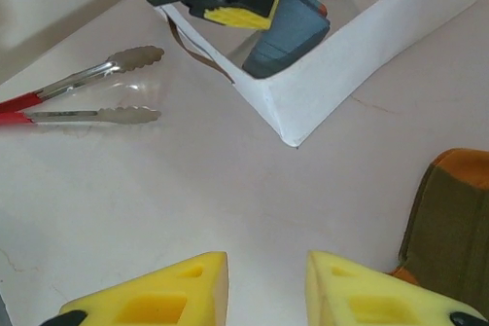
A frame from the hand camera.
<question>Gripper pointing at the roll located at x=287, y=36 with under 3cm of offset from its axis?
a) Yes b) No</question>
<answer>a</answer>
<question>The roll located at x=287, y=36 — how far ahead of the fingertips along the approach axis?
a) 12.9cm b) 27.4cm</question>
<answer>b</answer>
